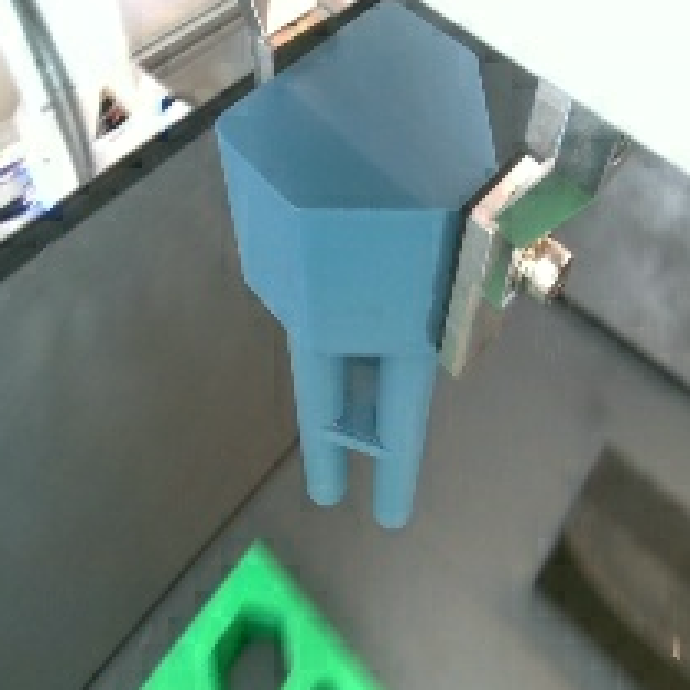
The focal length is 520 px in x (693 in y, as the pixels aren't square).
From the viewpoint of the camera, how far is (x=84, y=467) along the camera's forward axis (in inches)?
14.48

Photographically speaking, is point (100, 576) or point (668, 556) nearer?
point (100, 576)

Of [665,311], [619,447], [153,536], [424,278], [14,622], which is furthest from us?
[665,311]

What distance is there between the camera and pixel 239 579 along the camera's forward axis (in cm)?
35.9

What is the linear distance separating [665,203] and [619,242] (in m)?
0.048

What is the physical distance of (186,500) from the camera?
40.7cm

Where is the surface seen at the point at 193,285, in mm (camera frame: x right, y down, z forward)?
(-121, -35, 412)

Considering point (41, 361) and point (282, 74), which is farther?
point (41, 361)

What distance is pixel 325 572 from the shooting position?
1.350ft

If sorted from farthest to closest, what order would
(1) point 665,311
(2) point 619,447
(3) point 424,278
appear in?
(1) point 665,311 > (2) point 619,447 > (3) point 424,278

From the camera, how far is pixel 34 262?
351mm

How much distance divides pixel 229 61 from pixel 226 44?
0.021 meters

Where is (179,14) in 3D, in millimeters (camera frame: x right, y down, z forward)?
(-270, -405, 846)

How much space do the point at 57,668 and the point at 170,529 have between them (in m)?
0.101

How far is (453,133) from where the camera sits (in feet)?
0.434

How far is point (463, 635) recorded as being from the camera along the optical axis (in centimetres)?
38.8

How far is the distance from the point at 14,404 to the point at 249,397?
16.9cm

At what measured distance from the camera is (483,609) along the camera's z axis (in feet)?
1.305

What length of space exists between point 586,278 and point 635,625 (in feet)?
0.913

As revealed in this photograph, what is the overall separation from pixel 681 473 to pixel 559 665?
18.3 centimetres

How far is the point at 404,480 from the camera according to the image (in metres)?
0.209

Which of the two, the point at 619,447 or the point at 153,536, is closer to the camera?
the point at 153,536

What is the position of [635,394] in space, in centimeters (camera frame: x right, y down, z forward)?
(27.9, 3.6, 49.3)
